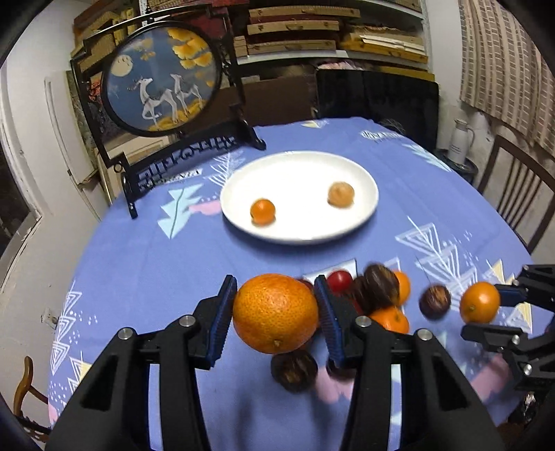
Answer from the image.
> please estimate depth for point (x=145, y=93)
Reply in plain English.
The distance from the camera to point (x=145, y=93) is 0.348 m.
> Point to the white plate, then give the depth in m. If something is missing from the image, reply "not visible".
(x=361, y=173), 0.350 m
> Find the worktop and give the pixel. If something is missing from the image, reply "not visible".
(x=146, y=264)
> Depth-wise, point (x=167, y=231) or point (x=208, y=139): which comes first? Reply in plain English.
In this photo, of point (x=167, y=231) and point (x=208, y=139), the one closer to the camera is point (x=167, y=231).
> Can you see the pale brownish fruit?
Yes
